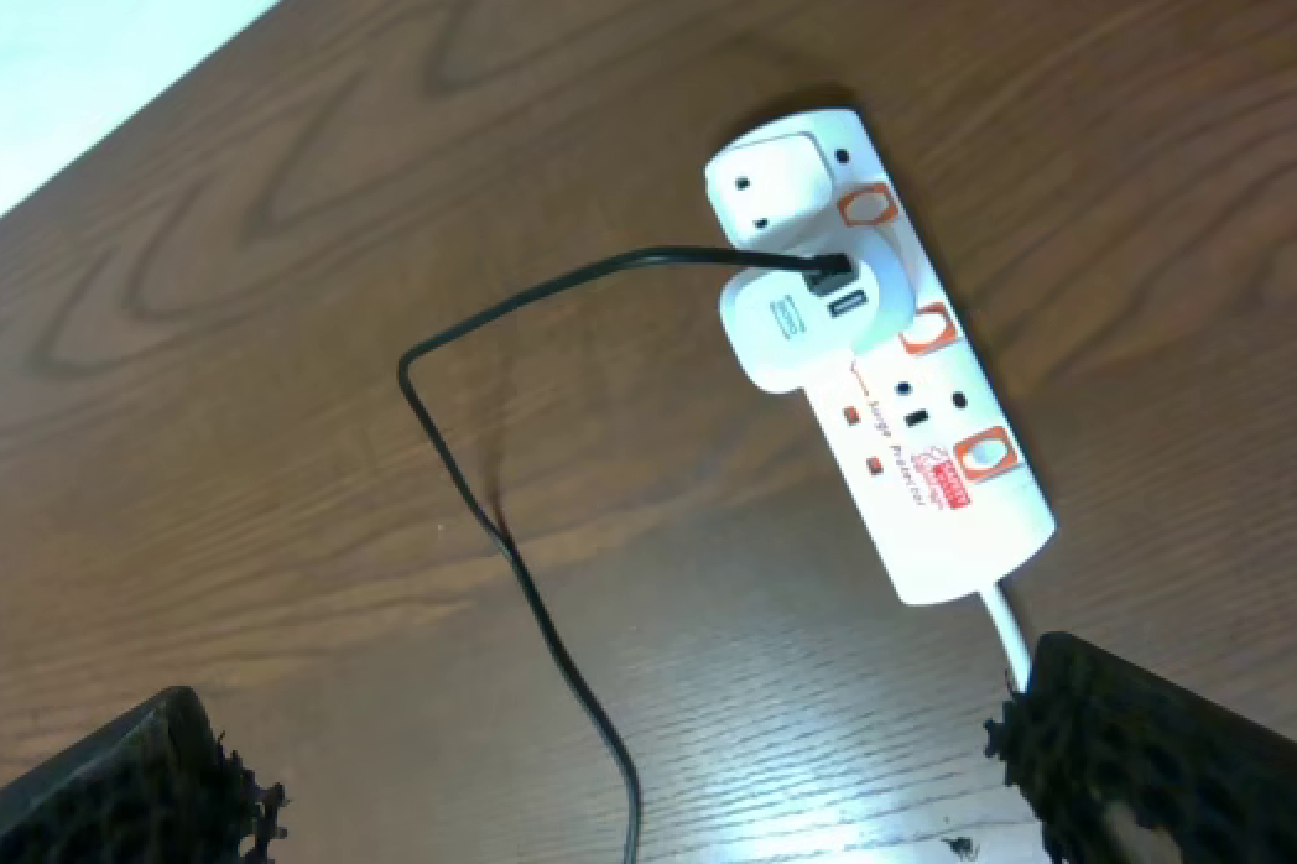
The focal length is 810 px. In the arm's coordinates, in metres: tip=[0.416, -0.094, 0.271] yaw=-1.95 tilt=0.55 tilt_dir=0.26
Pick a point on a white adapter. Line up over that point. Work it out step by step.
White adapter: at (874, 352)
Spot straight below the gripper: (811, 517)
Offset right in the picture: about 0.027 m
Offset up in the picture: about 0.070 m
Picture right, in the arm's axes = (cos(yaw), sin(yaw)) = (cos(-1.95), sin(-1.95)) = (-0.370, -0.929)
Picture up, in the arm's axes = (-sin(yaw), cos(yaw)) = (0.929, -0.370)
Move = offset right * picture right + offset up * picture up = 0.027 * (-0.370, -0.929) + 0.070 * (0.929, -0.370) = (0.055, -0.051) m
Target = tip + move = (0.416, -0.094) + (0.055, -0.051) = (0.471, -0.145) m
Distance to move = sqrt(0.055^2 + (-0.051)^2) = 0.075 m
Already lined up (within 0.02 m)? 0.075 >= 0.02, so no
